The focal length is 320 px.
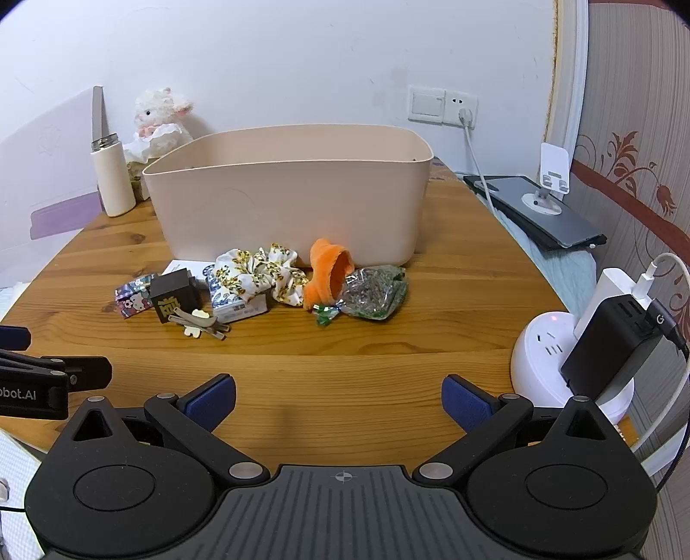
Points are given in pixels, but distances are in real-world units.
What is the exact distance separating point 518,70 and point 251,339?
0.842 meters

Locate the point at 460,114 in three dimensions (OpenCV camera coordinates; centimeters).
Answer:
(28.0, -45.1, 64.3)

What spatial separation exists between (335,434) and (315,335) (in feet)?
0.292

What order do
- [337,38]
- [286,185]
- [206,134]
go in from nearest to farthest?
[286,185]
[337,38]
[206,134]

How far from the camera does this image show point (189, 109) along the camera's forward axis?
21.49 inches

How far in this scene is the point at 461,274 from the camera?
0.326 metres

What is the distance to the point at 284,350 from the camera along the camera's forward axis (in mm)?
246

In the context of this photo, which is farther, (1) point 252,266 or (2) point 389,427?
(1) point 252,266

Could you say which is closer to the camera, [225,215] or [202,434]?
[202,434]

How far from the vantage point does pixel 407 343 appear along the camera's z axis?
25.1cm

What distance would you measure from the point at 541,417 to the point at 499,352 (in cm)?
17.6

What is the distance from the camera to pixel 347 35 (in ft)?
1.727

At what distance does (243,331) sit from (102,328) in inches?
6.29

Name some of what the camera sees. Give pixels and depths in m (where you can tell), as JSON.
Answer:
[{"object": "floral scrunchie", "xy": [259, 272], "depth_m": 0.265}, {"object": "clear bag", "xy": [375, 291]}, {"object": "dark brown cube", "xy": [173, 297], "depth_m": 0.258}, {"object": "laptop", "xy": [539, 216], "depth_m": 0.552}, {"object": "cartoon box", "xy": [134, 297], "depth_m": 0.267}, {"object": "beige bin", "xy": [293, 194], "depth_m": 0.261}]

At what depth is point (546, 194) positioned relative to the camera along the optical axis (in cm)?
58.8

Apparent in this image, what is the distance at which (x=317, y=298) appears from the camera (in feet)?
0.879

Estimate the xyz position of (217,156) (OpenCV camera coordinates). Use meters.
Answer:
(-0.183, -0.213, 0.410)

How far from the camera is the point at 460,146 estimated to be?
702 mm
